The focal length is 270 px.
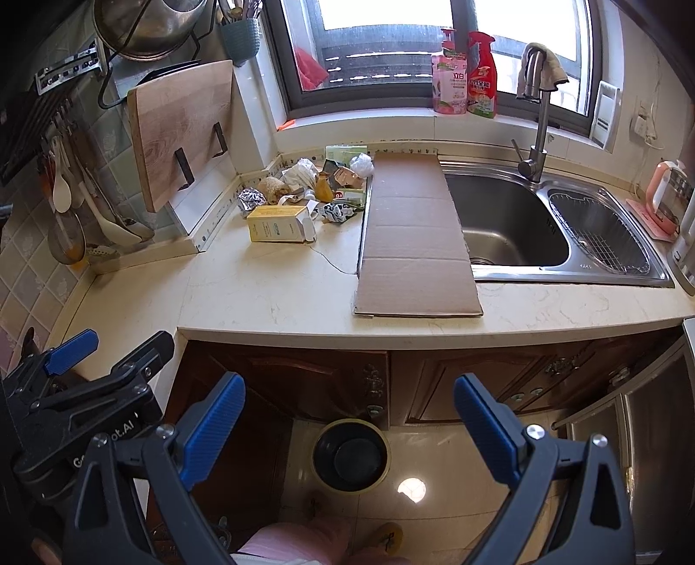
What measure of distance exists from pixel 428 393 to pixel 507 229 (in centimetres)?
49.1

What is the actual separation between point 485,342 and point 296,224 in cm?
33.6

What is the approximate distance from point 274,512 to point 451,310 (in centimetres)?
90.4

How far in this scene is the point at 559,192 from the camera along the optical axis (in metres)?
0.502

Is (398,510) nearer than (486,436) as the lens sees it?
No

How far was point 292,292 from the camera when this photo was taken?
0.387 metres

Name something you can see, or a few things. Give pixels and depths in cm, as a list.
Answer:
- flat cardboard sheet [415,235]: 41.5 cm
- yellow carton [278,224]: 43.4 cm
- steel sink [513,222]: 60.5 cm
- round black bin [351,455]: 86.8 cm

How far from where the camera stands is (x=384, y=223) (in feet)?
1.457

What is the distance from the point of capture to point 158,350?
0.126 m

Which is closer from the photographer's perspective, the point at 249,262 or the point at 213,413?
the point at 213,413

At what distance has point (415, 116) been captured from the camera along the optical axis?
563 millimetres

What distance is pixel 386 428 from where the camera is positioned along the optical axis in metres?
0.826

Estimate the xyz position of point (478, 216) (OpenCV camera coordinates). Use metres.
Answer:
(0.363, -0.229, 0.656)

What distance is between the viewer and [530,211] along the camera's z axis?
1.765 feet

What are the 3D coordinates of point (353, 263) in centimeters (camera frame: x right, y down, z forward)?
(0.8, -5.3, 40.5)

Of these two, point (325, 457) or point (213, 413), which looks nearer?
point (213, 413)

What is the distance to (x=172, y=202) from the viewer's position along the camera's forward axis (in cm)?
41.8

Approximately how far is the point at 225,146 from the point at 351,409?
0.727 meters
